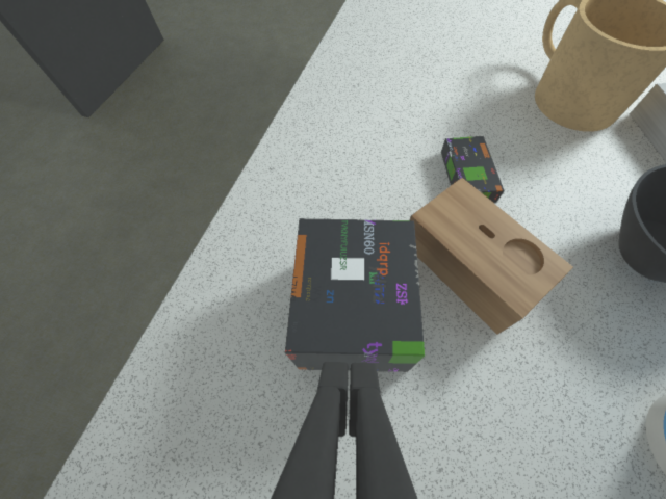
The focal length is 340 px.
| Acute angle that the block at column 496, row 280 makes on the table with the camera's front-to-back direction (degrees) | 34 |
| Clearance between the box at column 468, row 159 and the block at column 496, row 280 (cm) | 0.6 |
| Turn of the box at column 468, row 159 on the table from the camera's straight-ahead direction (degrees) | 0 |
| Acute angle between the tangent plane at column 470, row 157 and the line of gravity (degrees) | 90 |
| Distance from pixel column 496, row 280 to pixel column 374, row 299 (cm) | 9.4 |
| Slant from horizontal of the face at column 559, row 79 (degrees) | 88 |
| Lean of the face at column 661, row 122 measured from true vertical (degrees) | 0 |
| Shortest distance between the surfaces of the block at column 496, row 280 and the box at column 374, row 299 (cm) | 1.3 |
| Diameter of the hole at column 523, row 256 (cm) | 3.0 |
